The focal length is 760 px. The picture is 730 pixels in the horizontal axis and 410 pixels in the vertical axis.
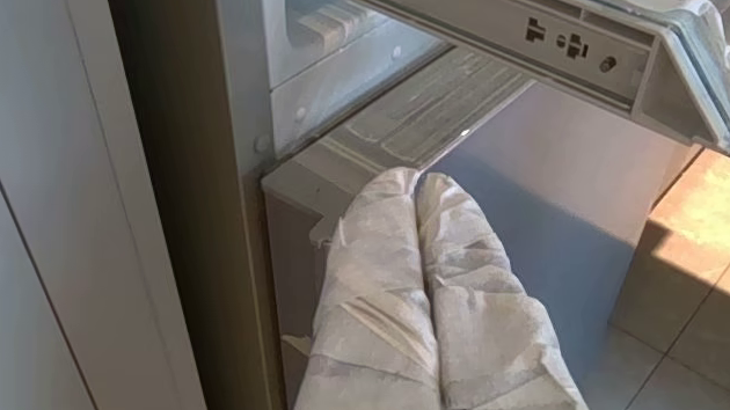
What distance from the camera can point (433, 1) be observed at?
0.355 meters

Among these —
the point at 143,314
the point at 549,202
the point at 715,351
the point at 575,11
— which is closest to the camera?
the point at 575,11

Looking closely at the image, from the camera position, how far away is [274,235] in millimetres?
405

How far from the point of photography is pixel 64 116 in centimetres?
31.0

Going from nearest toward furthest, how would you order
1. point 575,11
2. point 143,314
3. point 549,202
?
point 575,11 → point 143,314 → point 549,202

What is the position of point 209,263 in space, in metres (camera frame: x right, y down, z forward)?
(-0.094, 0.034, 0.449)

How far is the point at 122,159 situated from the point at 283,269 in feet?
0.360

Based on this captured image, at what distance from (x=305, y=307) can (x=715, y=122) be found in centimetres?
23.6

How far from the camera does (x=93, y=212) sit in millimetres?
347

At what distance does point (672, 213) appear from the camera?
154.6cm

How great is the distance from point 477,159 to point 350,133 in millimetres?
81

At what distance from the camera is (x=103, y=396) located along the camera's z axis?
0.416 meters

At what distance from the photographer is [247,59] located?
1.166ft

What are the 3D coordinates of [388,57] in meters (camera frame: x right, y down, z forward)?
(0.012, -0.088, 0.457)

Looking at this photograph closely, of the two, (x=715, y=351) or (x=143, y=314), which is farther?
(x=715, y=351)

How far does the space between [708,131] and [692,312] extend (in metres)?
1.175

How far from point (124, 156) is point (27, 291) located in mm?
75

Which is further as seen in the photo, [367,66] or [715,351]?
[715,351]

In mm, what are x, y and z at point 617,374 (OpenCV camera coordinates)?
(410, 279, 1259)

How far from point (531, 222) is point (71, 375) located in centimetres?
35.4

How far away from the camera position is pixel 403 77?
0.473 m

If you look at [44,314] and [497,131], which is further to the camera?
[497,131]

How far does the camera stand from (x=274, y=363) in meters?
0.493
